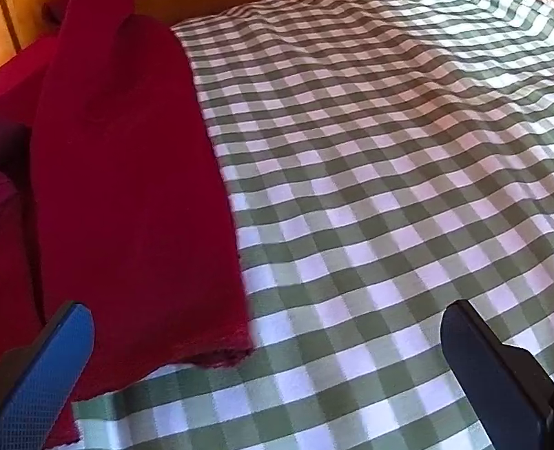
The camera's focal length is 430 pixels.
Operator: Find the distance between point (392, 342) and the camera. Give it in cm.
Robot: 19.6 cm, roughly.
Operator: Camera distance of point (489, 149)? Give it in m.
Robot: Roughly 0.278 m.
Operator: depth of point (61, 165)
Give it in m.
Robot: 0.209 m.
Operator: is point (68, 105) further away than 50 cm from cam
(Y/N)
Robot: N
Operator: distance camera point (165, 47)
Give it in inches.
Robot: 13.1 in or so.
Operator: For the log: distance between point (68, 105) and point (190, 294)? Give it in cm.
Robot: Around 15.5 cm.
